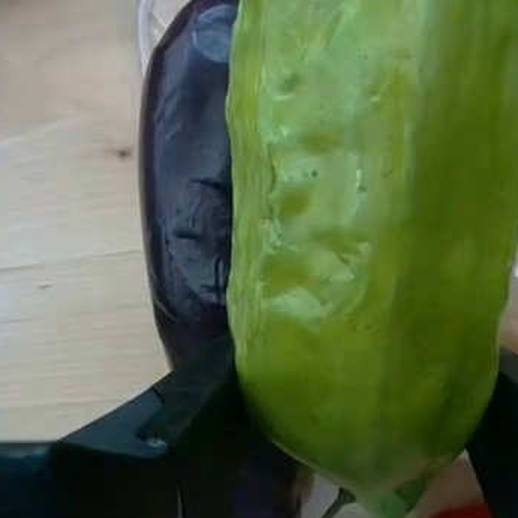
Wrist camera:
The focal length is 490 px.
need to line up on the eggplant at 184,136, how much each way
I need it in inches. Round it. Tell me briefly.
Move 1in to the left and 2in up to align with the eggplant at 184,136.

